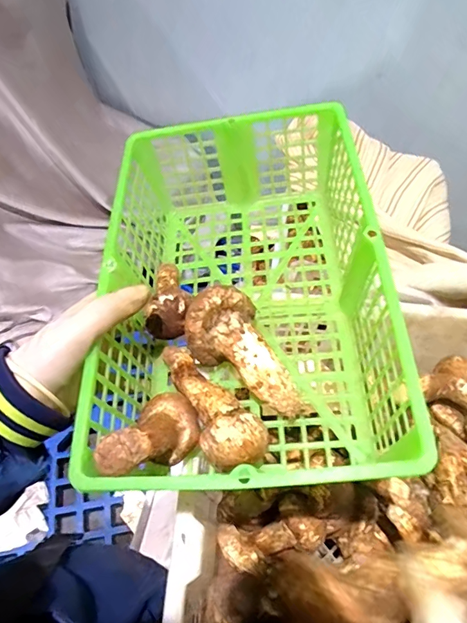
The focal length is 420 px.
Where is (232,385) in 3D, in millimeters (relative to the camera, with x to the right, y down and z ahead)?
(-1, 65, 376)

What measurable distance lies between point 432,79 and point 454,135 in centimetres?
14.7

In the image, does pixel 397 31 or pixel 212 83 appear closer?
pixel 397 31

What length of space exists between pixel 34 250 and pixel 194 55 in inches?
30.07

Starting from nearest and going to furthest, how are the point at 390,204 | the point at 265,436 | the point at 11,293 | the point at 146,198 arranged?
the point at 265,436 → the point at 146,198 → the point at 390,204 → the point at 11,293

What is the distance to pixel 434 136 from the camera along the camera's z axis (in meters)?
1.09

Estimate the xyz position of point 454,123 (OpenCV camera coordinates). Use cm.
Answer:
(55.0, -46.7, 105.7)

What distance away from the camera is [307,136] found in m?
0.43

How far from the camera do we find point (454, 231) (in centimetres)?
119.4

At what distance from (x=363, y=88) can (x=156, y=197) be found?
0.92 metres

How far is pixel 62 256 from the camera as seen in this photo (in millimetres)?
1352

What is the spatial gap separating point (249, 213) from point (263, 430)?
260 millimetres

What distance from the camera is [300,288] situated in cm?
42.0

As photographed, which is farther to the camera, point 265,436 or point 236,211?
point 236,211

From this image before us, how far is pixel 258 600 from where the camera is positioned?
36.4 centimetres

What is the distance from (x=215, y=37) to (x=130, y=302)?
1.28m

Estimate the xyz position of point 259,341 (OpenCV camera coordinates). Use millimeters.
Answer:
(21, 24, 348)

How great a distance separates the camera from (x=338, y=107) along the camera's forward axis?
39.9cm

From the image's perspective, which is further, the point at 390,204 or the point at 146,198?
the point at 390,204

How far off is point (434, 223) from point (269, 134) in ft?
2.10

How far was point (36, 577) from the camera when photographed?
34.3cm

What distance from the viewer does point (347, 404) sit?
354 millimetres

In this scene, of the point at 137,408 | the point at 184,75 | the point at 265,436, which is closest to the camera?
the point at 265,436
